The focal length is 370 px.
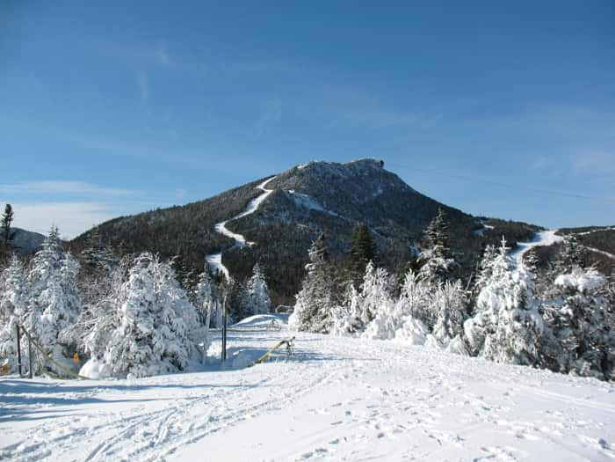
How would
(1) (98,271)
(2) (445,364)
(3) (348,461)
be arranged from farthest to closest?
(1) (98,271)
(2) (445,364)
(3) (348,461)

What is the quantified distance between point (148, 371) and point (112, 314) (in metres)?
3.76

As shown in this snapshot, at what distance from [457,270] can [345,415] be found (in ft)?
68.7

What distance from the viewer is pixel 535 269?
1873cm

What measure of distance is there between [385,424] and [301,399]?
278 cm

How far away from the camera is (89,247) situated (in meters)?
36.1

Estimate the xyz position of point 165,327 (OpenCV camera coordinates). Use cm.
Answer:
(-604, 411, 1571)

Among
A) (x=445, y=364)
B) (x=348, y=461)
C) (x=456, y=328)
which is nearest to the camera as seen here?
(x=348, y=461)

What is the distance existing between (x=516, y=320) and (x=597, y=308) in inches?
188

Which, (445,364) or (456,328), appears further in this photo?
(456,328)

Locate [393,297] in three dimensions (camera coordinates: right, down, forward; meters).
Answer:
(6.68, 5.14, 28.81)

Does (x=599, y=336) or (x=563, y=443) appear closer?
(x=563, y=443)

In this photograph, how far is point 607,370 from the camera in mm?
16906

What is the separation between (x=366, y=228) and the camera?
3841 centimetres

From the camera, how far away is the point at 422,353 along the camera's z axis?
16.4 metres

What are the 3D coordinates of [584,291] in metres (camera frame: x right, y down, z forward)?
(12.82, 2.80, 17.08)

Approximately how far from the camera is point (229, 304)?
207 ft

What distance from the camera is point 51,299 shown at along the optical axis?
68.1 ft

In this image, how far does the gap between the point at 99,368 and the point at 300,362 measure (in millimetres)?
8284

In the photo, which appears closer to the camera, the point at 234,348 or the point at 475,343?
the point at 475,343

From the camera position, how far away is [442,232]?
2586cm

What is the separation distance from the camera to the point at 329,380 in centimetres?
1095

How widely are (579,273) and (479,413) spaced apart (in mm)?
14091
